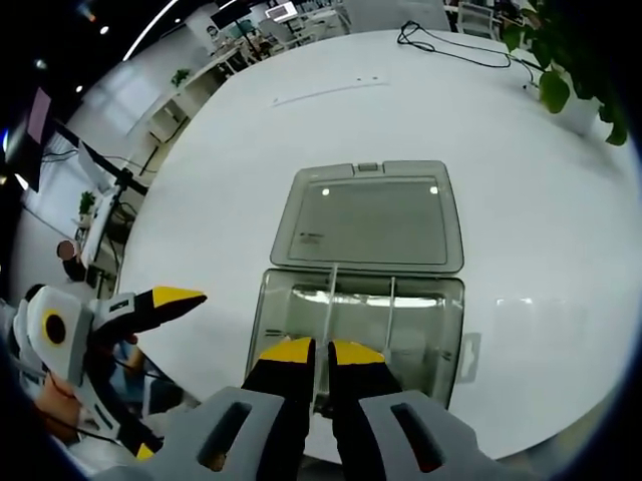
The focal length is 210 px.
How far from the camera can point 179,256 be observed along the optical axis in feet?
1.017

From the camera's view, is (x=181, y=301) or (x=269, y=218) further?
(x=269, y=218)

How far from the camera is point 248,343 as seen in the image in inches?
8.19

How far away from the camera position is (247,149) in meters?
0.350

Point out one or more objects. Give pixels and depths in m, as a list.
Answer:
- box (446, 332): 0.135 m

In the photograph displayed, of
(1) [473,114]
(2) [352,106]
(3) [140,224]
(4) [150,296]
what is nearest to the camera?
(4) [150,296]

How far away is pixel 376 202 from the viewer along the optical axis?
0.640 ft

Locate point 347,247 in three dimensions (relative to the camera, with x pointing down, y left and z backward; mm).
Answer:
(2, -23, -184)

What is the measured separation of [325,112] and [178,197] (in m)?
0.361

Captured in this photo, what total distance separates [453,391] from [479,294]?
9.1cm

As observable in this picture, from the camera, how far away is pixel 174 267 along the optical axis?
0.306 metres

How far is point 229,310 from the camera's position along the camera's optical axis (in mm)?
233

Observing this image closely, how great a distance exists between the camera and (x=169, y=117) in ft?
9.572

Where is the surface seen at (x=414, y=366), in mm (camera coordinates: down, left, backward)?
(103, -79, -147)

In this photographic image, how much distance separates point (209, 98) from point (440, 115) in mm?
3952

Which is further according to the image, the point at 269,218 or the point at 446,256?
the point at 269,218

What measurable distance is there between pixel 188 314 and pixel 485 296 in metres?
0.365

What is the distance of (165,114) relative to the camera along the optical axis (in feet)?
9.173
